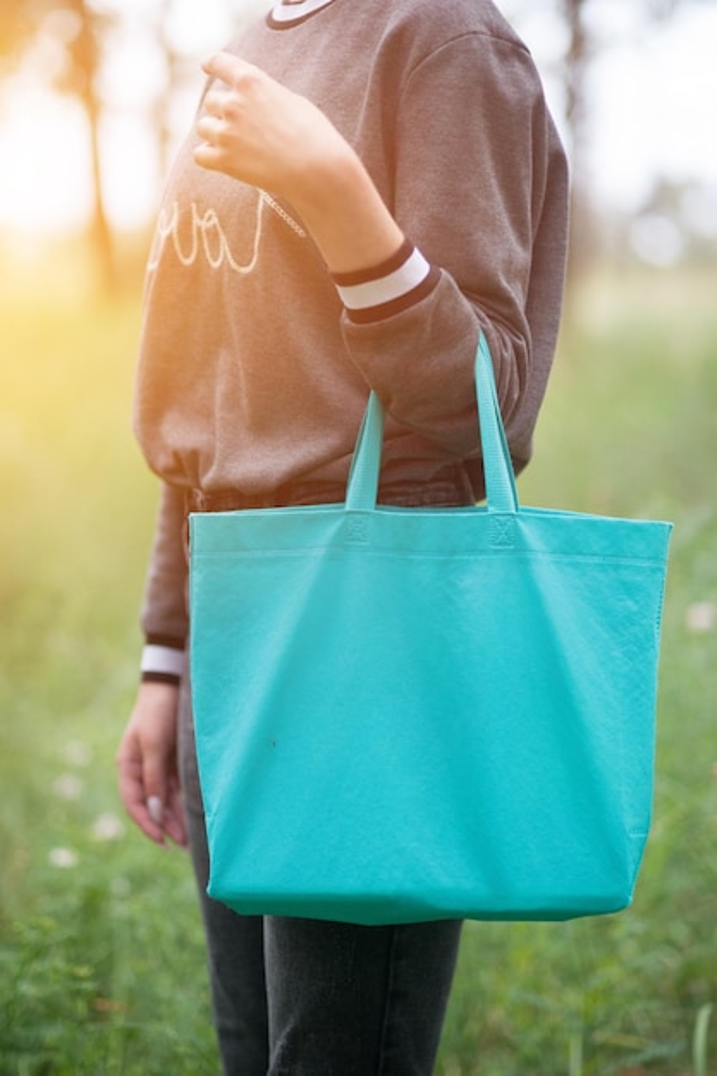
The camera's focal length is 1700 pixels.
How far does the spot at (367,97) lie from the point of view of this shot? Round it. 5 ft
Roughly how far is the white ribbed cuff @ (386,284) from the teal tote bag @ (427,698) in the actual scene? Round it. 1 ft
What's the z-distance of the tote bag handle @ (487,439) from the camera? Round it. 4 ft
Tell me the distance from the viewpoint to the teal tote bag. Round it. 4 ft
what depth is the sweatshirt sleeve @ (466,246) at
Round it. 5 ft
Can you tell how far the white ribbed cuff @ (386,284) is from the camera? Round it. 4 ft
